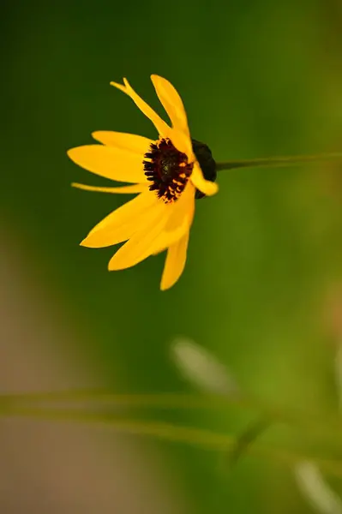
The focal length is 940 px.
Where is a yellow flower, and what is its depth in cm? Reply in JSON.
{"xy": [152, 182], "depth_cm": 21.7}
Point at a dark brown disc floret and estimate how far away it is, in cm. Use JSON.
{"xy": [166, 170], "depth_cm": 20.8}
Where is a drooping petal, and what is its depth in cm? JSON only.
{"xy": [122, 230], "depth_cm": 21.1}
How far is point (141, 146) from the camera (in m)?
0.217
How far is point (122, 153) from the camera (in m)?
0.215
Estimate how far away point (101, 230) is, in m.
0.211
